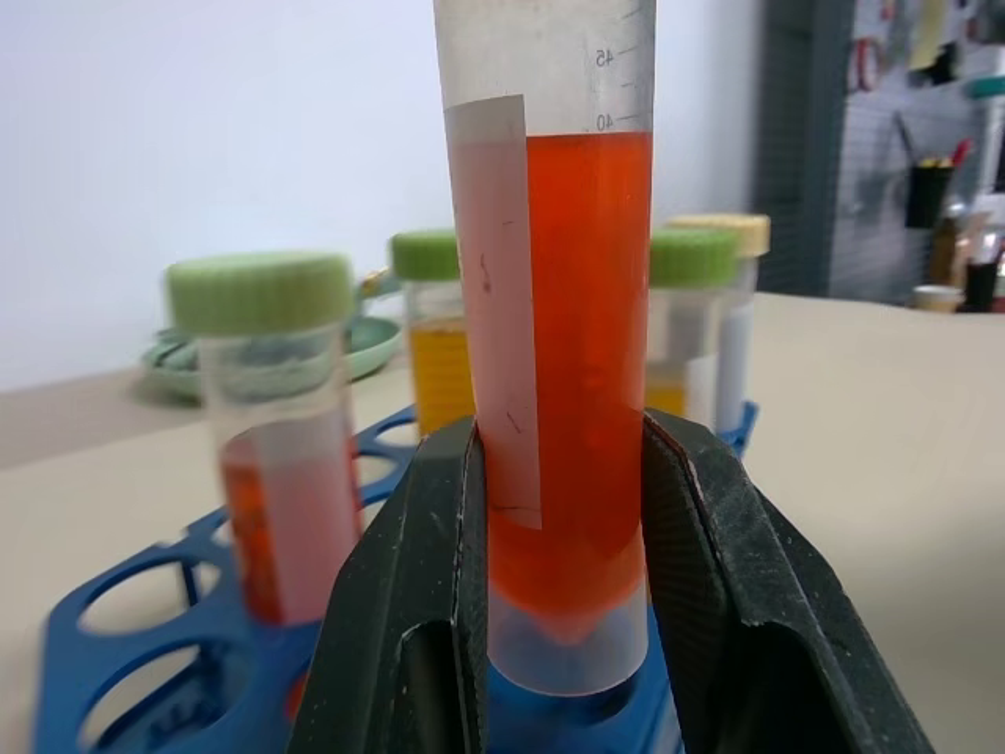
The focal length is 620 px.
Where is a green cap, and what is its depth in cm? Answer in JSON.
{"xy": [277, 291], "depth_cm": 11.0}
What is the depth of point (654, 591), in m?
0.086
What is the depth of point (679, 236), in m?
0.143
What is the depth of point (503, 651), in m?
0.102
